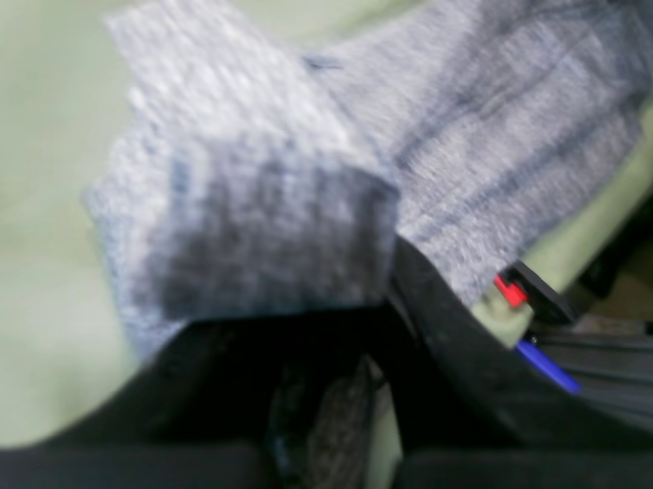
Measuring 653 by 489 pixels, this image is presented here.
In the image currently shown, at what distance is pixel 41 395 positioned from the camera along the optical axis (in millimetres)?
162

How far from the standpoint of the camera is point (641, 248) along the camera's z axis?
49.09 inches

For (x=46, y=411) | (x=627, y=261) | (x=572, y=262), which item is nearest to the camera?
(x=46, y=411)

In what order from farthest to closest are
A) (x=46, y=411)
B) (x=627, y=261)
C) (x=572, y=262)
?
(x=627, y=261), (x=572, y=262), (x=46, y=411)

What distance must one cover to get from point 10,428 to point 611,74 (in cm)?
38.6

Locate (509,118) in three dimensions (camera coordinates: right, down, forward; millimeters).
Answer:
(110, -76, 220)

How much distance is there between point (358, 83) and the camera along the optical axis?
20.8cm

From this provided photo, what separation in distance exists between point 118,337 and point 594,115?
0.303m

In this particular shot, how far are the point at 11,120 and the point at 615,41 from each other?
1.216 ft

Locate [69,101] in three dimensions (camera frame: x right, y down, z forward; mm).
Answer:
(-135, -75, 197)

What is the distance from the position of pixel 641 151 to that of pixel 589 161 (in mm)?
58

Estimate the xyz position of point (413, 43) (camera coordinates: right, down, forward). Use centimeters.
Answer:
(5.2, -11.8, 21.7)

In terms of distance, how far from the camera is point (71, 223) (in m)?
0.182

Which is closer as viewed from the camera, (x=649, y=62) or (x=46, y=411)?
(x=46, y=411)

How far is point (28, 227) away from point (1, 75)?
0.284ft

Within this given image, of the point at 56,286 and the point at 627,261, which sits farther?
the point at 627,261

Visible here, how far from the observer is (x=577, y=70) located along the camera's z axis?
236 mm

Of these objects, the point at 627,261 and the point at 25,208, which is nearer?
the point at 25,208

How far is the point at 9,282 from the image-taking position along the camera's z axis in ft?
0.559

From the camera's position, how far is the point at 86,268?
178mm

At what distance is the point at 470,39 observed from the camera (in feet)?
0.713

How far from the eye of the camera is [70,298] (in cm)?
17.4

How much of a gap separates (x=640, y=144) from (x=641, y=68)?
5.5 centimetres
